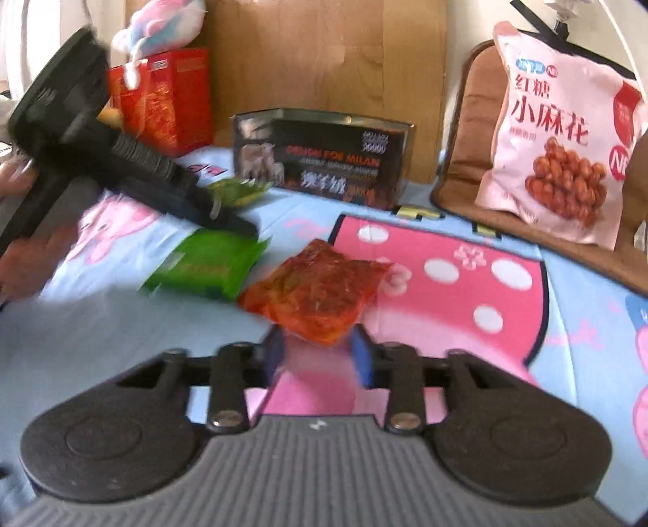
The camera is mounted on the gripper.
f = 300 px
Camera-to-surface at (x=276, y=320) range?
Looks like 16.0 centimetres.
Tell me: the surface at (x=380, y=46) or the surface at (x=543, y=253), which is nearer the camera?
The surface at (x=543, y=253).
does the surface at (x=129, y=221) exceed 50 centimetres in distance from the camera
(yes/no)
No
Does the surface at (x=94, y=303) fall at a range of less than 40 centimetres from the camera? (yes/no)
Yes
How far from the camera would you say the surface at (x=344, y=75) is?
About 38.5 centimetres from the camera.
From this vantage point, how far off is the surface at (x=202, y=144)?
About 51.3 centimetres from the camera.
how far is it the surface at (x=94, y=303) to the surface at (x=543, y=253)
Just about 39.4 centimetres.
